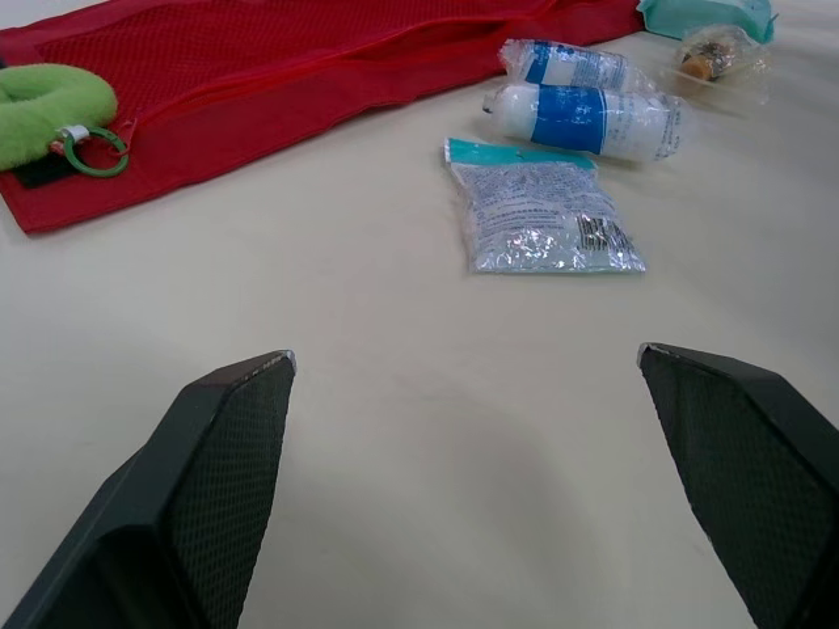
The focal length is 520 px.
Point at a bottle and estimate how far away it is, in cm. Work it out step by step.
Pixel: (636, 127)
Edge pixels: (490, 113), (688, 131)
Size in pixels = √((688 − 490)² + (131 − 113)²) = 199 px
True size ≈ 9.4 cm
Distance from the camera = focal length × true size / size in pixels = 520 × 9.4 / 199 = 24.6 cm
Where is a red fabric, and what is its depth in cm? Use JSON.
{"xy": [223, 81], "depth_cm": 23.8}
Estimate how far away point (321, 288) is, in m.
0.169
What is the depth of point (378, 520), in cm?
11.8
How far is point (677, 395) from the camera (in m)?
0.088
